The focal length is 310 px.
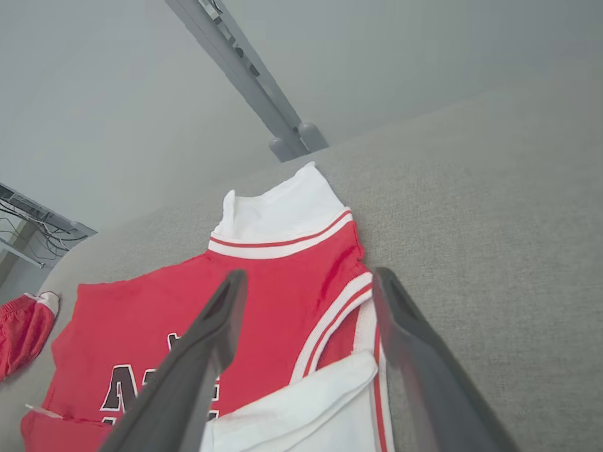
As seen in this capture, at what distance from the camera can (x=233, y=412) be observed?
20.4cm

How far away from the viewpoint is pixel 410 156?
271mm

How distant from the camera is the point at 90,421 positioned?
28.6 centimetres

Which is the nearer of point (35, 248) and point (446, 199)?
point (446, 199)

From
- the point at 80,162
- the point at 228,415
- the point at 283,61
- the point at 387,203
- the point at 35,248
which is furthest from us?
the point at 35,248

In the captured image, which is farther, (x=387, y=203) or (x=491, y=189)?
(x=387, y=203)

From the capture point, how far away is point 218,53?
1.691 ft

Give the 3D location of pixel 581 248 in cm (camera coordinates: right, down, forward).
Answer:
(15.4, 1.2, 16.5)

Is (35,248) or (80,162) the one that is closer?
(80,162)

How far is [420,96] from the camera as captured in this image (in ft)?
1.711

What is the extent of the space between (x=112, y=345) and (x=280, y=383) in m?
0.223

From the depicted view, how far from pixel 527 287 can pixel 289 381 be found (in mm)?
152

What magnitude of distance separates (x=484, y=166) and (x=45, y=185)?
46.51 inches

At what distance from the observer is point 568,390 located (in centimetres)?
13.8

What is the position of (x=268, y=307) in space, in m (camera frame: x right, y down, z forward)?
(-0.025, 0.062, 0.237)

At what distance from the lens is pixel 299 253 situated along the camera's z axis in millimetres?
248

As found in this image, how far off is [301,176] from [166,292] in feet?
0.608

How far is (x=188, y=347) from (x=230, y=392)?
6.59 inches

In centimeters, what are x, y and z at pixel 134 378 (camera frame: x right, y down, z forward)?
(-15.2, 13.9, 27.9)

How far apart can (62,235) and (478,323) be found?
1953mm

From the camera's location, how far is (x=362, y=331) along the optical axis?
19.5 centimetres

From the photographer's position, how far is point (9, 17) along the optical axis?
501 millimetres

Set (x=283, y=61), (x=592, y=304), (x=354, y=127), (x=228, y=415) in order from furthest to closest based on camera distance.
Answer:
1. (x=354, y=127)
2. (x=283, y=61)
3. (x=228, y=415)
4. (x=592, y=304)
